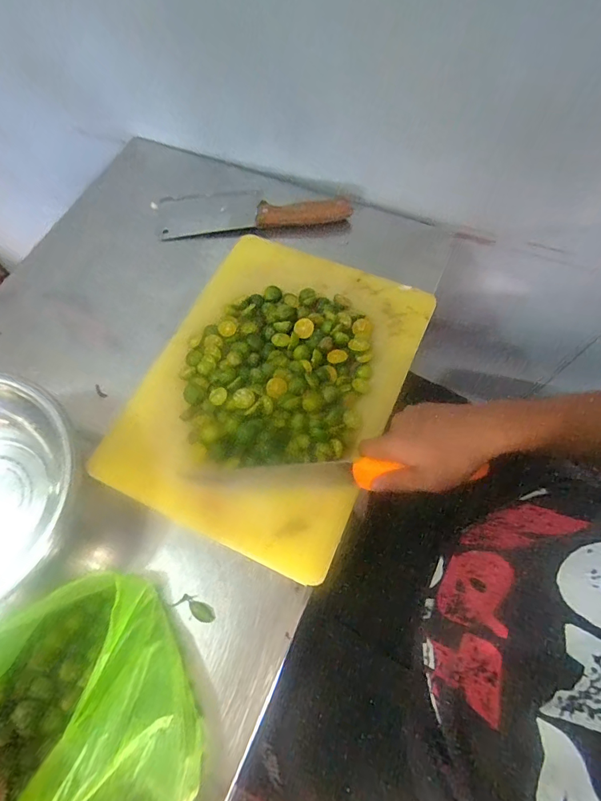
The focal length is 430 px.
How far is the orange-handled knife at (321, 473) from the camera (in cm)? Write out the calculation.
Edges: (193, 473), (486, 473)
Real size across the view ≈ 31.6 cm
Size in pixels = 486 - 193 = 293 px
Distance from the camera = focal length * real size / size in pixels = 430 * 31.6 / 293 = 46.4 cm
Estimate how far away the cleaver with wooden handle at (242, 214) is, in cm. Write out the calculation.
Edges: (157, 220), (352, 204)
Real size across the view ≈ 30.0 cm
Size in pixels = sqrt((352 - 157)^2 + (220 - 204)^2) = 196 px
Distance from the camera = focal length * real size / size in pixels = 430 * 30.0 / 196 = 65.8 cm
